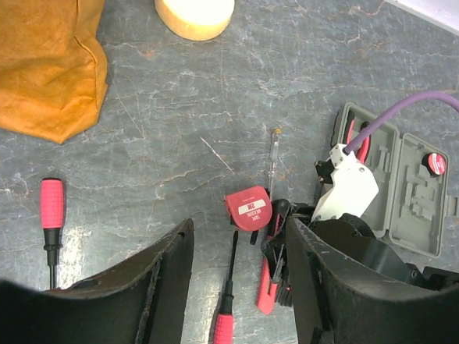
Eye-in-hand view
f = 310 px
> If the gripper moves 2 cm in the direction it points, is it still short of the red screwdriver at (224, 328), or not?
Yes
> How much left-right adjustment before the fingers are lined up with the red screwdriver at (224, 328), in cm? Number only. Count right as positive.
-2.2
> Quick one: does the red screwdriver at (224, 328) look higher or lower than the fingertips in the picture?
Lower
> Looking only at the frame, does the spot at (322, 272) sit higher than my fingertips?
No
